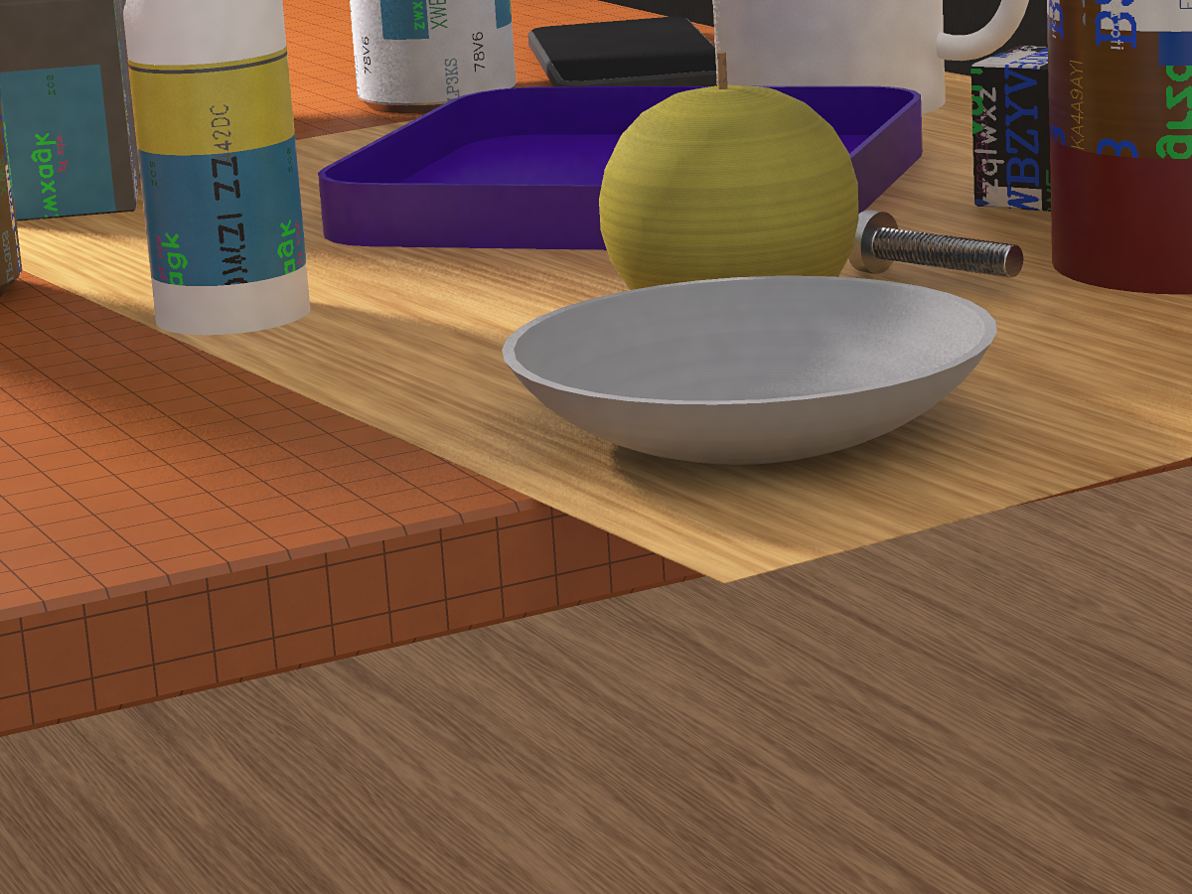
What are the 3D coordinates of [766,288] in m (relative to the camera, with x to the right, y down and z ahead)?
(0.046, -0.043, 0.820)

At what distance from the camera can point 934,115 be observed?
1162mm

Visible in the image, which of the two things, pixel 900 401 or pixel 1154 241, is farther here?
pixel 1154 241

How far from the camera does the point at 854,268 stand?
93.3 centimetres

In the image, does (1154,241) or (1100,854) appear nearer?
(1154,241)

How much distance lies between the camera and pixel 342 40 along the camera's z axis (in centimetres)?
143.4

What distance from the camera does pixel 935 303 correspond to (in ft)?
2.599

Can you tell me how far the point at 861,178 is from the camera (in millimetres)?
1005

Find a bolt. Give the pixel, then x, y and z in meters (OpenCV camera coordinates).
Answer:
[927,249], at (0.099, -0.059, 0.905)

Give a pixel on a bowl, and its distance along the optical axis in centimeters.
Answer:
(750, 362), 80.9 centimeters

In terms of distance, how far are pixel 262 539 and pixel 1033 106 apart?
0.374 m

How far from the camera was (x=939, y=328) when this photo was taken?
0.786 metres

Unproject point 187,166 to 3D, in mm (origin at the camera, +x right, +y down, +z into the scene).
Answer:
(-120, -82, 888)

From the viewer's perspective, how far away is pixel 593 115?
1149 mm

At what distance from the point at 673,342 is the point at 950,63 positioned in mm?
4204

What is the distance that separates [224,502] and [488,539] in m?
0.068

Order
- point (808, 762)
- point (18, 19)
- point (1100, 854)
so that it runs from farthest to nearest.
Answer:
point (808, 762)
point (1100, 854)
point (18, 19)

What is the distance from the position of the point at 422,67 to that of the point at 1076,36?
40.8 cm

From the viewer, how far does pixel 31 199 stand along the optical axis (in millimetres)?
1076
